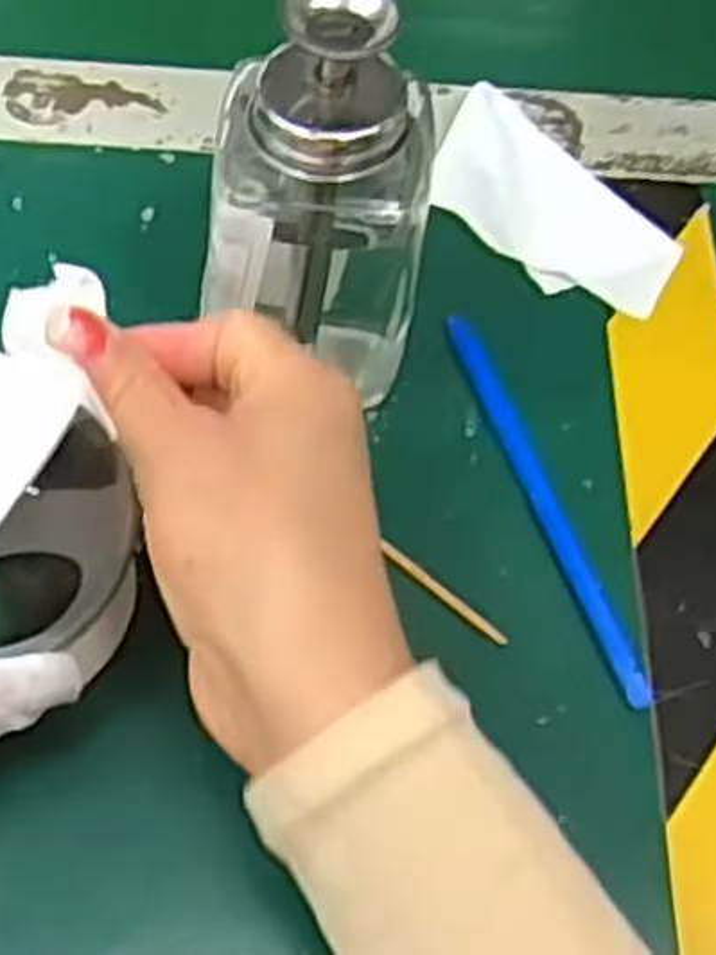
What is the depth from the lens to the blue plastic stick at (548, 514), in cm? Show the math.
Edges: (454, 316), (646, 711)
Actual span parallel to the image plane: about 12.7 cm
Span in the image = sqrt((646 - 454)^2 + (711 - 316)^2) = 439 px
Focal length: about 1250 px
Distance from the camera = focal length * actual span / span in the image = 1250 * 12.7 / 439 = 36.2 cm
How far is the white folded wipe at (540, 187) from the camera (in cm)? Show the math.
Edges: (445, 135), (657, 302)
Actual span parallel to the image plane: about 8.9 cm
Span in the image = sqrt((657 - 445)^2 + (302 - 135)^2) = 270 px
Distance from the camera = focal length * actual span / span in the image = 1250 * 8.9 / 270 = 41.2 cm
